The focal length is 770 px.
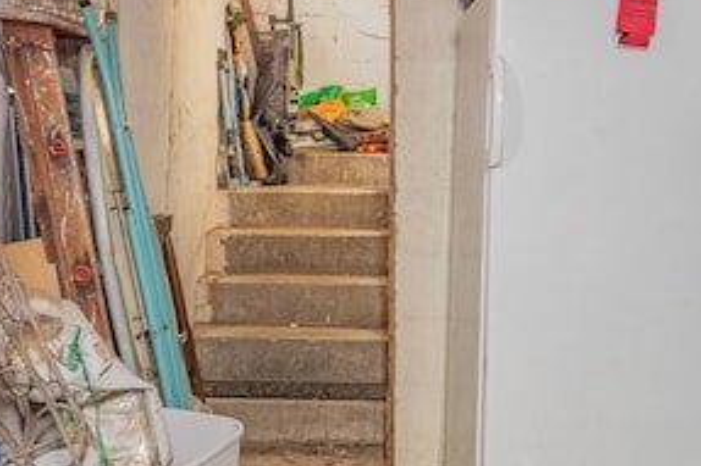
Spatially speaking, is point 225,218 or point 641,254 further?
point 225,218

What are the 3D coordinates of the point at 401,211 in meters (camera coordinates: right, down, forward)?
(0.16, -0.07, 2.39)

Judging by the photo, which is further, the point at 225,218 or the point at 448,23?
the point at 225,218

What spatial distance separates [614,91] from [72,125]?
1.33m

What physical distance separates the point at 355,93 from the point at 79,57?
3.70 meters

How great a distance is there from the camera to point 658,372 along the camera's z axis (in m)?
1.87

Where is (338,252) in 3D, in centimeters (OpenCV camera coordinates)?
(-6, 8, 364)

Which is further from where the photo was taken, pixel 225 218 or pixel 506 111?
pixel 225 218

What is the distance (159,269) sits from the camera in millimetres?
2138

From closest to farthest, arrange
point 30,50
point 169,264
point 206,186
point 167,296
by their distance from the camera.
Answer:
point 30,50, point 167,296, point 169,264, point 206,186

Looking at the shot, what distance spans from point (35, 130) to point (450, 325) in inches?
51.8

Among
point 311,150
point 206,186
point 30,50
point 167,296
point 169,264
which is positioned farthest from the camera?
point 311,150

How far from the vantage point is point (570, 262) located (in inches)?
72.5

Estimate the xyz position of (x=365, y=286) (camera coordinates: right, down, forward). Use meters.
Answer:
(0.06, 0.23, 3.42)

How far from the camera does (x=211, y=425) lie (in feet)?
5.02

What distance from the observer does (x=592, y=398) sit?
6.13 ft

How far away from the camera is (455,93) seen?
7.60ft

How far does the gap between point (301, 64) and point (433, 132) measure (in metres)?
3.35

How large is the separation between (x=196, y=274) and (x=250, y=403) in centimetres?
67

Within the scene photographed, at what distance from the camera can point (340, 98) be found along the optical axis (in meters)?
5.41

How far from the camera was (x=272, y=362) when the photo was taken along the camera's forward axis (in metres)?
3.22

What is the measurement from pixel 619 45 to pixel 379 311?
188 centimetres

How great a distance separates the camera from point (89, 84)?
194 centimetres
